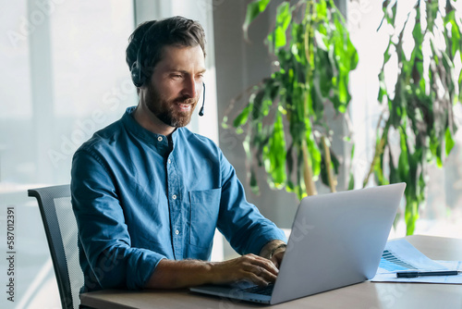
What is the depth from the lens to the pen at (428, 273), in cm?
128.4
